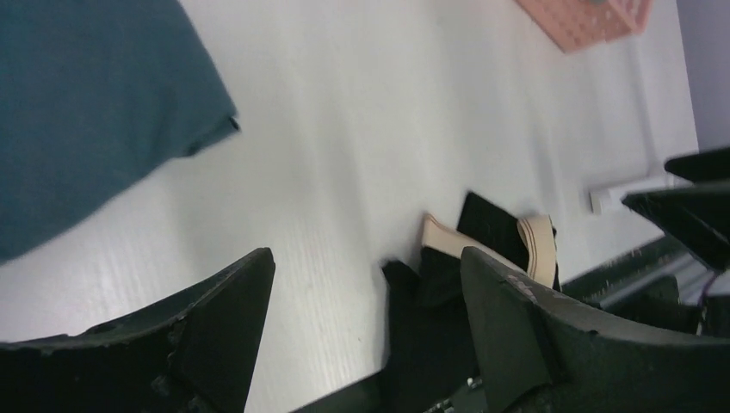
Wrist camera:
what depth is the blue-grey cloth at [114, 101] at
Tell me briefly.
The blue-grey cloth sits about 21.7cm away.
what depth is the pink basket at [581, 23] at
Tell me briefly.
The pink basket sits about 40.9cm away.
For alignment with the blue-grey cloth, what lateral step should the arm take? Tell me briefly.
Close to 14.9cm left.
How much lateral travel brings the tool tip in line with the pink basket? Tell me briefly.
I'd say 23.8cm right.
